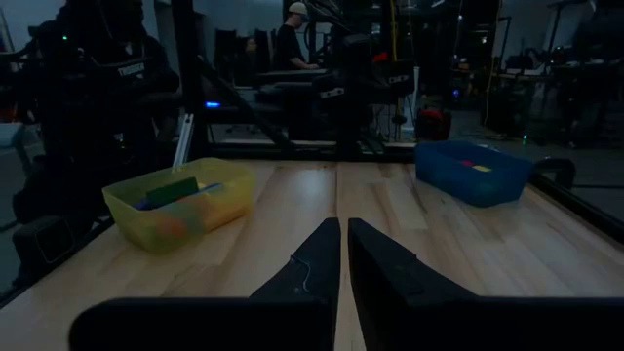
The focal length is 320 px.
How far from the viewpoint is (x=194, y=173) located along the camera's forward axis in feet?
1.762

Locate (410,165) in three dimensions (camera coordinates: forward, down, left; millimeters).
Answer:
(733, -27, -223)

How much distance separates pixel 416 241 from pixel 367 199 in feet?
0.476

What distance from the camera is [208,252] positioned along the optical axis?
0.405 metres

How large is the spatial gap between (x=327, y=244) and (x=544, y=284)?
0.382 metres

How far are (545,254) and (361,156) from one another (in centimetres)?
42.5

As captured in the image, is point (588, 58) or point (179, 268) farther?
point (588, 58)

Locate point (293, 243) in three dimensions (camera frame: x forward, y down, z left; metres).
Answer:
(0.426, 0.089, 0.028)

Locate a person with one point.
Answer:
(292,39)

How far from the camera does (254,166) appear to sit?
2.366 feet

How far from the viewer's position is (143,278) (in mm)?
355

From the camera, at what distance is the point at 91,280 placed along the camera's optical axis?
13.82 inches

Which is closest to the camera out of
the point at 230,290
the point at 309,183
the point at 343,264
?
the point at 343,264

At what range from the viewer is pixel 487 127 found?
4520mm

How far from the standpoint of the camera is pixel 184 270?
36.9cm

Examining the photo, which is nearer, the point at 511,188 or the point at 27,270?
the point at 27,270

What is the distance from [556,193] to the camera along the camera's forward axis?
0.562m

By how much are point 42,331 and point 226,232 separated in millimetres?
215
